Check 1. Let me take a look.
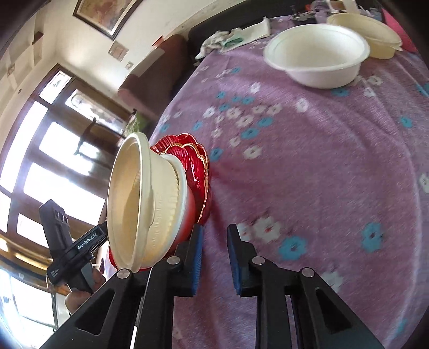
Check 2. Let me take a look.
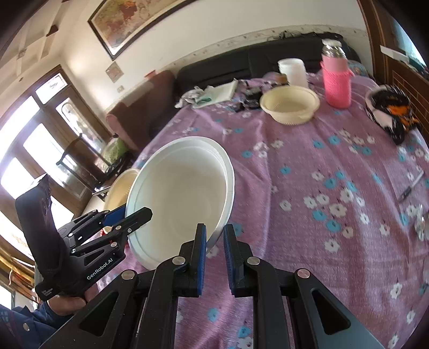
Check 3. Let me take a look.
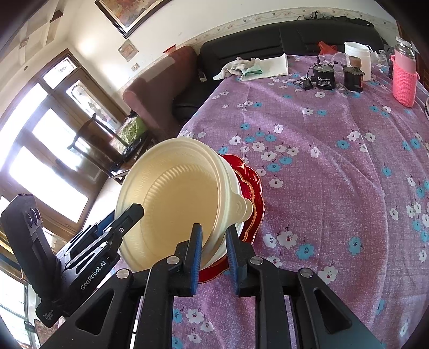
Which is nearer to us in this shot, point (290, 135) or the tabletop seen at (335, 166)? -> the tabletop seen at (335, 166)
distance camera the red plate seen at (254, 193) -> approximately 193 millimeters
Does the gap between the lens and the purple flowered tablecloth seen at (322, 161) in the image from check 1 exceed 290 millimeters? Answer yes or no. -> no
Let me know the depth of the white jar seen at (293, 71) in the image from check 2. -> approximately 358 millimeters
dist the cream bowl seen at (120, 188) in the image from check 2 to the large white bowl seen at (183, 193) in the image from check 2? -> approximately 216 millimeters
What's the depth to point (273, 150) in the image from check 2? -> approximately 315 millimeters
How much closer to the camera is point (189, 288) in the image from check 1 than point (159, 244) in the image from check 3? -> 109 millimeters
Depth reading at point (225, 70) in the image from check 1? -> approximately 316 millimeters
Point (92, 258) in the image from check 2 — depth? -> approximately 112 millimeters
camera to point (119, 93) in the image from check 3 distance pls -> approximately 2417 millimeters
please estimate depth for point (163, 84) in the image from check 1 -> approximately 1193 millimeters
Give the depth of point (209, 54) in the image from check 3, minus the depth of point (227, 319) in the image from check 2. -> 1091 millimeters
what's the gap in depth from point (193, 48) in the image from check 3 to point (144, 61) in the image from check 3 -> approximately 339 millimeters
